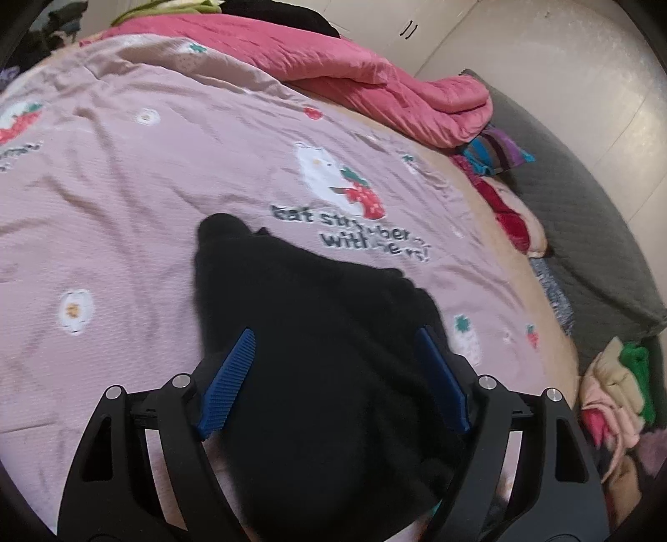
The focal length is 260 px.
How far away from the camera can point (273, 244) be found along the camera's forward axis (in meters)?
0.189

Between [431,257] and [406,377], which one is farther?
[431,257]

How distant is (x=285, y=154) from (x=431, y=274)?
0.270 meters

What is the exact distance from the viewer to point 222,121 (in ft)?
0.994

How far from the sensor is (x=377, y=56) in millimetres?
646

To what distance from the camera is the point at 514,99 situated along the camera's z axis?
1264 millimetres

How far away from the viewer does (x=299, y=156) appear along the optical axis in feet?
1.167

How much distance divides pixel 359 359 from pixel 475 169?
4.086 ft

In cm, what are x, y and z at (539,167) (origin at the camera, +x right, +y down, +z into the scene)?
(115.2, -54.7, 100.9)

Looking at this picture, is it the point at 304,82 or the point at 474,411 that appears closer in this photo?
the point at 474,411

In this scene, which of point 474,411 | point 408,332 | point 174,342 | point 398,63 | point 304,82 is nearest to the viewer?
point 474,411

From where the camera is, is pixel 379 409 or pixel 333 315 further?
pixel 333 315

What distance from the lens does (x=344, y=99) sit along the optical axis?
2.264 ft

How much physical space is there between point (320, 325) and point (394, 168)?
45.4 cm

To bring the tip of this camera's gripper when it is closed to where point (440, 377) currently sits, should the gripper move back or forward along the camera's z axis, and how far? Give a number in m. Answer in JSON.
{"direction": "back", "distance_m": 0.048}

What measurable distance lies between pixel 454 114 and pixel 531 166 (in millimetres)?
533

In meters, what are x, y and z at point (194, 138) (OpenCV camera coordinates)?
(-0.173, -0.158, 0.258)

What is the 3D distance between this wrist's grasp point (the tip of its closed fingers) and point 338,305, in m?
0.056

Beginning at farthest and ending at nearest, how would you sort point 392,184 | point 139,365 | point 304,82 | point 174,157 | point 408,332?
point 304,82, point 392,184, point 174,157, point 408,332, point 139,365

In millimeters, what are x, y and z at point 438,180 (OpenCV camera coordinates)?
(284, -229, 628)

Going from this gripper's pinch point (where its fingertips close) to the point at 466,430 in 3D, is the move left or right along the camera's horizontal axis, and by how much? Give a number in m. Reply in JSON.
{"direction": "right", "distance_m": 0.039}

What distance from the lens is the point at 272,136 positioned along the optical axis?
349 millimetres

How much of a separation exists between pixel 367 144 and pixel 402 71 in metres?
0.711

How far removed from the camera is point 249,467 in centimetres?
10.1

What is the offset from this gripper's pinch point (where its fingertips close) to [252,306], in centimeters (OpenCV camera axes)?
(-5.1, -0.8, 2.6)

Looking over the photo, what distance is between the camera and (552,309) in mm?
733
